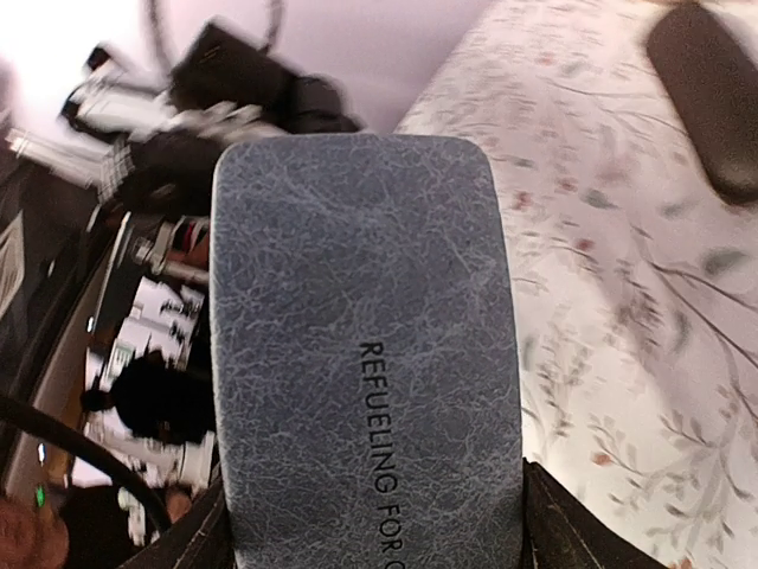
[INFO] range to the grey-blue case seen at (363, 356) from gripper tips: 4.2 cm
